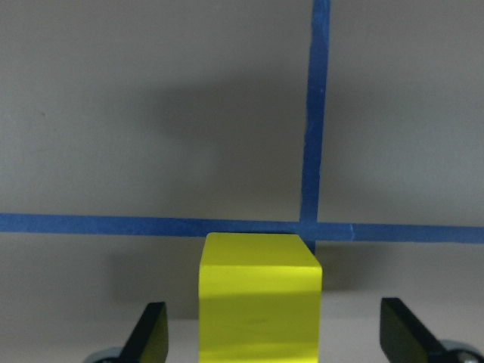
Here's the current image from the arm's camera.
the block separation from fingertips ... 0.03 m
